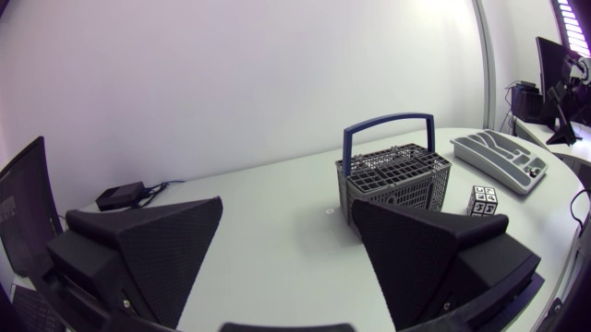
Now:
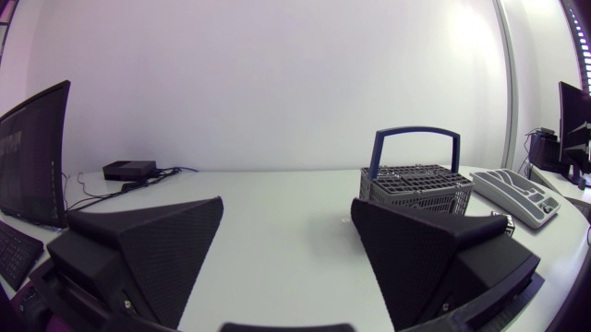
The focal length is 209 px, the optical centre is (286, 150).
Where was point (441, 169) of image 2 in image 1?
[418, 148]
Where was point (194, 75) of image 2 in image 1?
[159, 89]
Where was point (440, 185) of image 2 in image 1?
[415, 172]
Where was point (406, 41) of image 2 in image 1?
[369, 12]
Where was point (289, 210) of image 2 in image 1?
[276, 209]
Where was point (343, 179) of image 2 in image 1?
[323, 163]
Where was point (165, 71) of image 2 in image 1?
[131, 91]
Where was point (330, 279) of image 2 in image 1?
[321, 276]
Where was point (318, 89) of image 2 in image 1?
[284, 79]
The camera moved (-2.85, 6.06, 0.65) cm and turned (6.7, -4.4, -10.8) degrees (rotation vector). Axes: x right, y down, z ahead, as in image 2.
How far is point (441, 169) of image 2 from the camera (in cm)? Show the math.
In image 1: (418, 148)
Lens distortion: too large to triangulate
Depth ≈ 38.1 cm
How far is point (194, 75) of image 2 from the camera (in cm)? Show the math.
In image 1: (159, 89)
Lens distortion: too large to triangulate
Depth ≈ 72.8 cm
